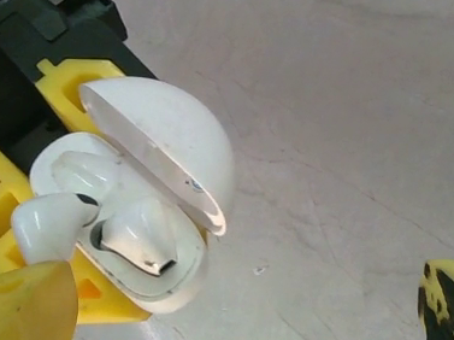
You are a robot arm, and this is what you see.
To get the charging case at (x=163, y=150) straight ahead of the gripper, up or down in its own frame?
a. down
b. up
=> b. up
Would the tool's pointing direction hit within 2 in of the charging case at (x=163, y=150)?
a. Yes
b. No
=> a. Yes
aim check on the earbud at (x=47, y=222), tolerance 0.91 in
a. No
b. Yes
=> a. No
